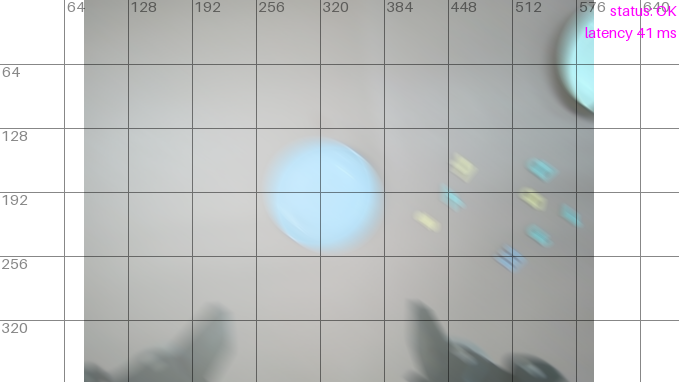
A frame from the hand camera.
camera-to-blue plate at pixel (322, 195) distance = 57.9 cm
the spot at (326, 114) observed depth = 56.9 cm
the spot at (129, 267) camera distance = 60.7 cm
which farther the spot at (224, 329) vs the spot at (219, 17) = the spot at (219, 17)
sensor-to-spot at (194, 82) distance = 56.9 cm
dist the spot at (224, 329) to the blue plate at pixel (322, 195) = 43.8 cm
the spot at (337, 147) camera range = 55.8 cm
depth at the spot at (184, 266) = 60.5 cm
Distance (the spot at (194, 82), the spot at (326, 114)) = 25.1 cm
